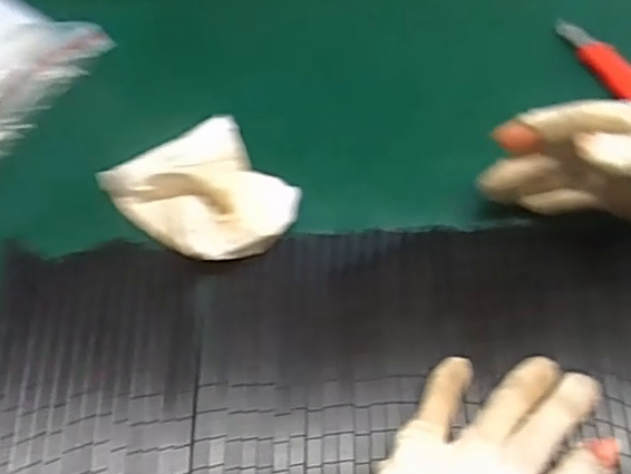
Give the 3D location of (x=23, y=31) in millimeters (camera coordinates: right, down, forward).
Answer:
(-169, -119, 426)

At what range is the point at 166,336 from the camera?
1.164 ft

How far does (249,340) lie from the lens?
0.347 metres

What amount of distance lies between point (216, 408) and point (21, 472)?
98 millimetres

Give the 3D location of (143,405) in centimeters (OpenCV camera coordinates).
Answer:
(-8.6, 8.8, 33.7)

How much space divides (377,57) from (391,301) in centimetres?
17.9

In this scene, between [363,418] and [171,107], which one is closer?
[363,418]

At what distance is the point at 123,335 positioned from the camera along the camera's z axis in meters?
0.359

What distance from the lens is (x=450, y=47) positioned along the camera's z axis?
43.3cm

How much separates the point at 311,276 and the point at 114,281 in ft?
0.357

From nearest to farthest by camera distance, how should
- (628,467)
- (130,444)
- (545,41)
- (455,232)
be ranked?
1. (628,467)
2. (130,444)
3. (455,232)
4. (545,41)

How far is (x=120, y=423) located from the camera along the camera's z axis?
334mm

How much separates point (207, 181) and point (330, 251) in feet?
0.248

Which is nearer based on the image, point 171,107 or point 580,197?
point 580,197

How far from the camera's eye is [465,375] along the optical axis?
313mm

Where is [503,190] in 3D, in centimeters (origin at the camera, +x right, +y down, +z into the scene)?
(10.3, -2.4, 34.3)

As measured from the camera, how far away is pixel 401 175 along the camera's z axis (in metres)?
0.394

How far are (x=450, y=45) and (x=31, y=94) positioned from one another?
0.262 metres

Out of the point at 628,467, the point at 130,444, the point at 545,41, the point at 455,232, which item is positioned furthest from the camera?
the point at 545,41

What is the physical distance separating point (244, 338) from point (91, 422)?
0.086 metres

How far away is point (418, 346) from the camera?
332mm

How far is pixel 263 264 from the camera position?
0.366m

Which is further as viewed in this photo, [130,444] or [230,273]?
[230,273]
